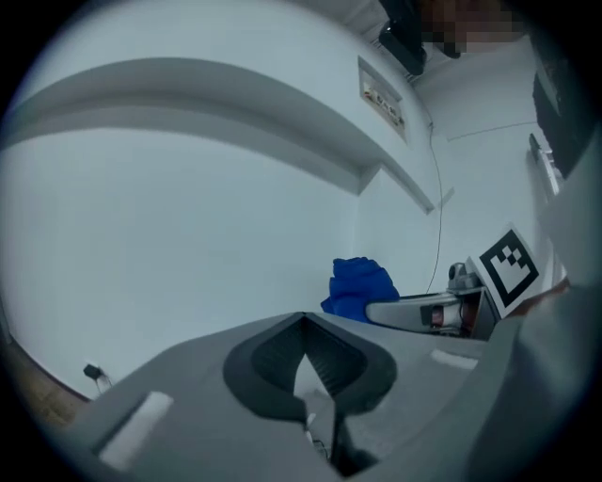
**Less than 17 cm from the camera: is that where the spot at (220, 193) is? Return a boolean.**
false

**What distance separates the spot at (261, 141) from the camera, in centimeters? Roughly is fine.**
43 cm

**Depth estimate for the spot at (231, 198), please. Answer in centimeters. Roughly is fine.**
40 cm

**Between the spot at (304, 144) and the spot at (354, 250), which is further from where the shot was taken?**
the spot at (354, 250)

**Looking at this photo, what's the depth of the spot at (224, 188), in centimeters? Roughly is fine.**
39 cm

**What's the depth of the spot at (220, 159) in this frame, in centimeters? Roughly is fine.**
38 cm

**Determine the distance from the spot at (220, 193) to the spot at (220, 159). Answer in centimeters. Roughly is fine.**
11 cm

